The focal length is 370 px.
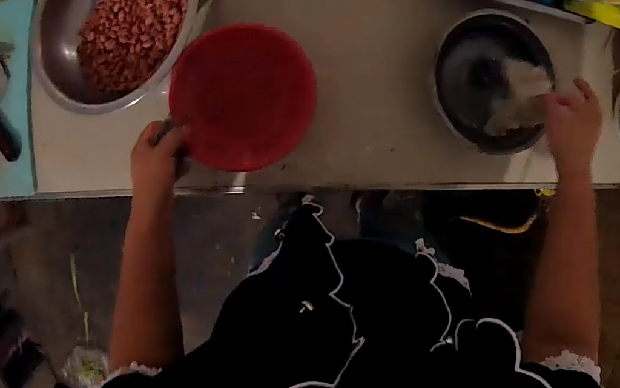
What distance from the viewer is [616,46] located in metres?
0.481

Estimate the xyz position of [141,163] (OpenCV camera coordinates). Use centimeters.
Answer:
(-19.4, -3.5, 39.7)

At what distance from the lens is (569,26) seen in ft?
1.592

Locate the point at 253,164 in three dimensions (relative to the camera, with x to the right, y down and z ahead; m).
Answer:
(-0.077, -0.040, 0.504)

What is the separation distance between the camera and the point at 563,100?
35.8 cm

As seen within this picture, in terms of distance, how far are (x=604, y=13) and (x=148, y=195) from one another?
69.9 centimetres

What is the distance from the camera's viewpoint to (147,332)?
1.249 feet

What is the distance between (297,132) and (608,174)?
0.622 m

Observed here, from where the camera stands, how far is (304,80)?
0.427m

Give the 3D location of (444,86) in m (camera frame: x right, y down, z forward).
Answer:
(0.197, -0.163, 0.516)

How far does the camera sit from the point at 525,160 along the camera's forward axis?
0.538 metres

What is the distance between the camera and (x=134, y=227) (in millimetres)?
379

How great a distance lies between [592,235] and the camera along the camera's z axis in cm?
32.3

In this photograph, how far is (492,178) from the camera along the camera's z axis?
546 mm
